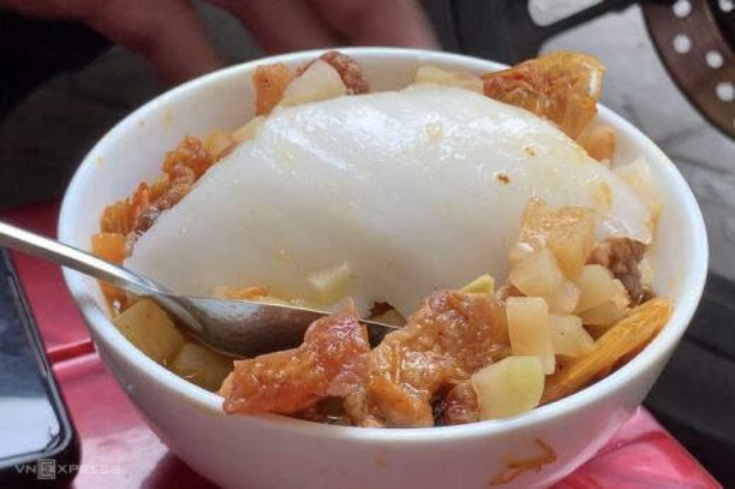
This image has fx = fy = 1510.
Query: Can you tell how far the bowl rim is from the camera?
[A] 13.7 centimetres [B] 53.2 centimetres [C] 27.0 centimetres
Result: C
Query: How far from the camera would you say the spot at x=321, y=387 is?
[A] 17.0 centimetres [B] 27.3 centimetres [C] 10.6 centimetres
Result: B
Query: Tell me the distance between the spot at x=315, y=209 and the bowl rim located at x=335, y=431.
[A] 5.5 centimetres [B] 3.9 centimetres
Result: A
Query: The spot at x=315, y=209 is how far from the camera?
[A] 15.1 centimetres [B] 30.7 centimetres
Result: B
Query: So is the spot at x=36, y=396 further from the camera than 50 centimetres, would you say?
[A] No [B] Yes
Result: A
Query: please estimate depth for the spot at x=272, y=202
[A] 17.5 centimetres [B] 30.7 centimetres
Result: B
Query: Could you work out the distance between the spot at x=321, y=387 and the spot at x=36, y=396?
[A] 4.1 centimetres [B] 8.7 centimetres
Result: B
